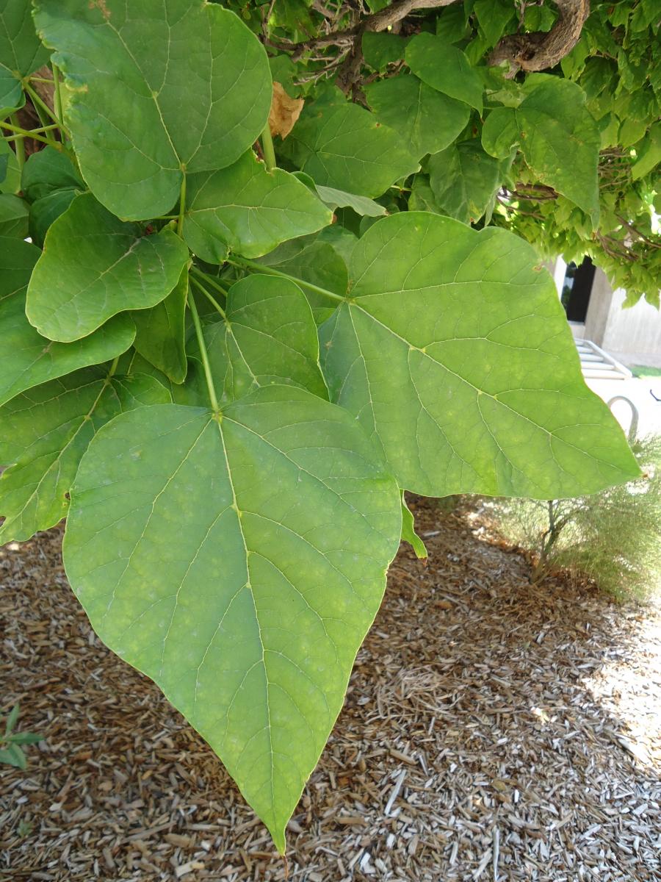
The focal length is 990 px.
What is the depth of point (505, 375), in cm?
53.7
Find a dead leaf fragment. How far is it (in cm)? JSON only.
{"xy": [283, 111], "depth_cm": 69.2}
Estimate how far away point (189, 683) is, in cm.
48.4
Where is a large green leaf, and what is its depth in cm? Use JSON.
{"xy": [237, 569], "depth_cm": 50.5}
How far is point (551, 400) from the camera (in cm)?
52.6
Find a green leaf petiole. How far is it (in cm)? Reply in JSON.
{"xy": [203, 356], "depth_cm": 56.3}
